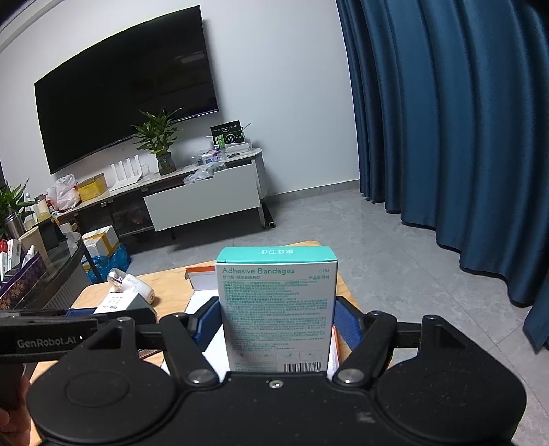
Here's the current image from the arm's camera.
The picture puts point (149, 158) at a depth of 61 in.
The picture puts point (105, 56) at a depth of 43 in.
The picture puts point (382, 324) at a depth of 3 in.
The picture puts point (101, 284) at a depth of 20 in.
The picture puts point (428, 134) at a depth of 39 in.
The picture puts point (349, 107) at a depth of 61 in.
In this image, the depth of point (379, 154) is roughly 57 in.
Going straight from point (149, 158) to point (382, 324) covers 71 in.
